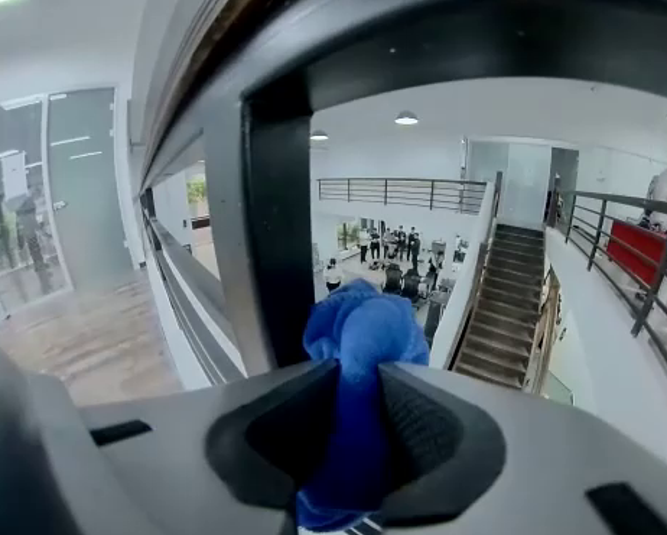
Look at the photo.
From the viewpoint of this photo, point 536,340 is 279 cm away.
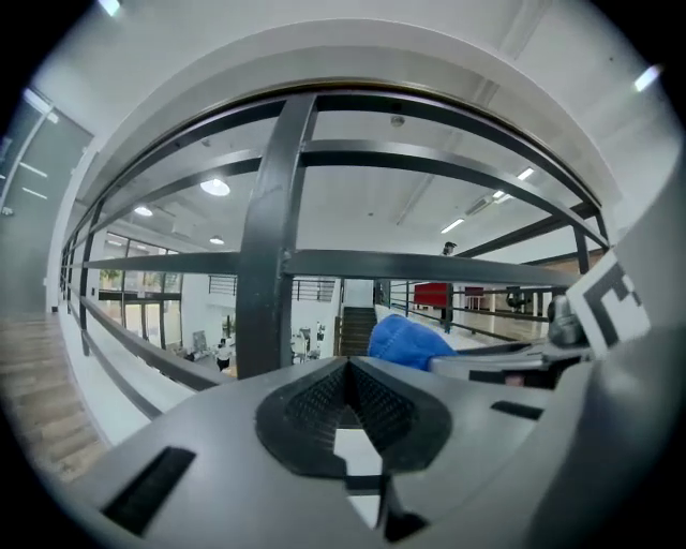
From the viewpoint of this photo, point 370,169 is 369 cm away.
